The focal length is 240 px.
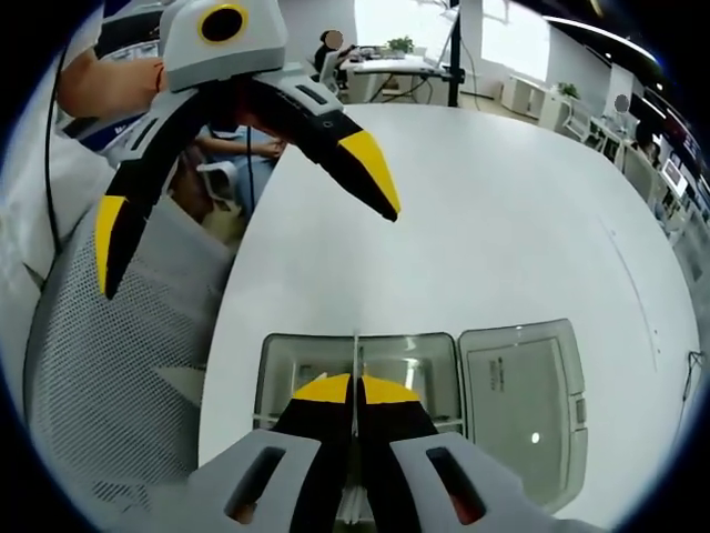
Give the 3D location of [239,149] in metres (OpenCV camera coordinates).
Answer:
(-0.505, -0.531, 0.829)

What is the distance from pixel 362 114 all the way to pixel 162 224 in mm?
479

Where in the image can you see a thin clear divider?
[356, 353]

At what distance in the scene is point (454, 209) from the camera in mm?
252

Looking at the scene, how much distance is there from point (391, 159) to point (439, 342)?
11.34 inches

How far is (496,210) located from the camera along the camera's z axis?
24.8 cm

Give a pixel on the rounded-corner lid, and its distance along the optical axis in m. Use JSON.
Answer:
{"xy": [521, 400], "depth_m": 0.112}

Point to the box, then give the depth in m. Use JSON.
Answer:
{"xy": [277, 372], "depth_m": 0.135}

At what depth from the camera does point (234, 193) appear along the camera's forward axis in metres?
0.836

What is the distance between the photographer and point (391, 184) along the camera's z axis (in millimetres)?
108

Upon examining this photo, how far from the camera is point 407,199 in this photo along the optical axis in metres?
0.266

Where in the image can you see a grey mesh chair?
(100,433)

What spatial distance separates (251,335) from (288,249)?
3.80 inches

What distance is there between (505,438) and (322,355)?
0.148 meters

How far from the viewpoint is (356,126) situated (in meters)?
0.108

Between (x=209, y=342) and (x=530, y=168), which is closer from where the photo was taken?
(x=209, y=342)

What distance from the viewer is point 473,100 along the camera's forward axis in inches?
113.56

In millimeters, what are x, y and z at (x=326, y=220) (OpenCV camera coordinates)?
(-32, -57, 255)

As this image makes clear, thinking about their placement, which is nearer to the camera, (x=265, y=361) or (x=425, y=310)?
(x=265, y=361)

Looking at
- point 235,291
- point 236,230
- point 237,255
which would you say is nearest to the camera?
point 235,291

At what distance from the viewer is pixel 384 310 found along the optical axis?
0.188 meters
